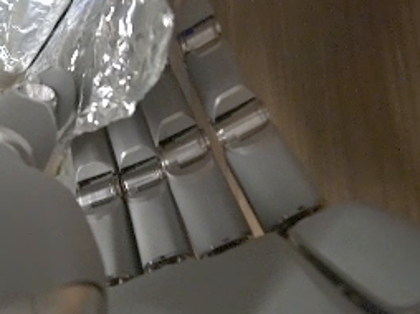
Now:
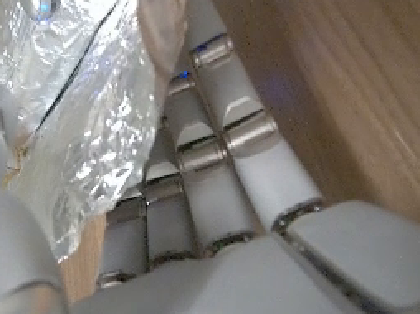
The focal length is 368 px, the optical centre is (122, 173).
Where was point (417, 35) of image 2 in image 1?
out of view
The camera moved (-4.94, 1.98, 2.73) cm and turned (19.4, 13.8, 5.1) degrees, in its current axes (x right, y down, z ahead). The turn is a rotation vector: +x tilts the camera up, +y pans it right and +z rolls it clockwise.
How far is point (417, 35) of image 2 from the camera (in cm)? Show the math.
Match in image 1: out of view, so can't triangulate
Depth by eye: about 16.6 cm
